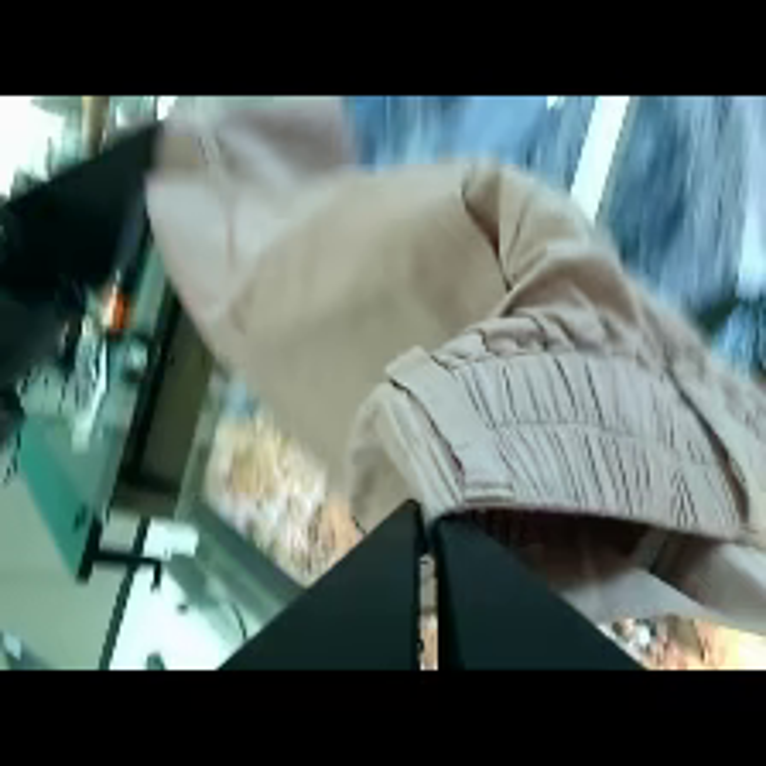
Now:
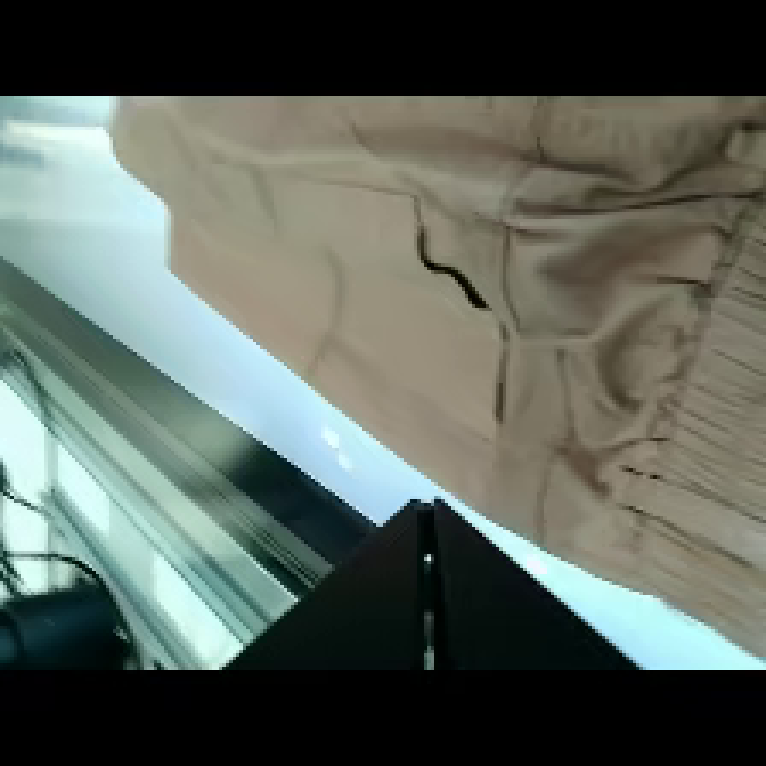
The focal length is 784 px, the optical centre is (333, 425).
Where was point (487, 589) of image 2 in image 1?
on the gripper
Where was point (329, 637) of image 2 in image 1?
on the gripper
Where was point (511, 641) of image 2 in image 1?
on the gripper
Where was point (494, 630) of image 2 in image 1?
on the gripper
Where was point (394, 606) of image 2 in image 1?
on the gripper
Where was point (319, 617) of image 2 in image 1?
on the gripper
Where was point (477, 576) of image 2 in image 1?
on the gripper
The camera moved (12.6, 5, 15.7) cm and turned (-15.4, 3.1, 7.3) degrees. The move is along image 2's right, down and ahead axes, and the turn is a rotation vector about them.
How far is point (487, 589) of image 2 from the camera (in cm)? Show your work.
In image 1: it moves with the camera, so can't triangulate
Depth ≈ 12.1 cm
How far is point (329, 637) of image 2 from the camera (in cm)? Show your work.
In image 1: it moves with the camera, so can't triangulate
Depth ≈ 10.6 cm
